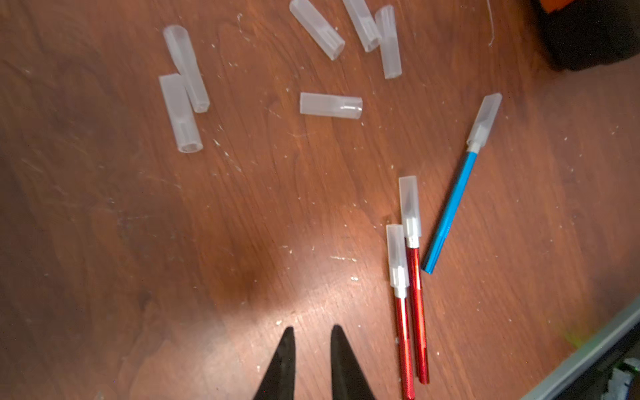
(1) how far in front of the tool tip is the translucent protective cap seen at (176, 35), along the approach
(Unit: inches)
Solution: 3.9
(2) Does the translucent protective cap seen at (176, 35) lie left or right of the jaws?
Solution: left
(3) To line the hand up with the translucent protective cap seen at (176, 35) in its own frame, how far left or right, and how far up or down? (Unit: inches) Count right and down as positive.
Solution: [-3.2, -4.4]
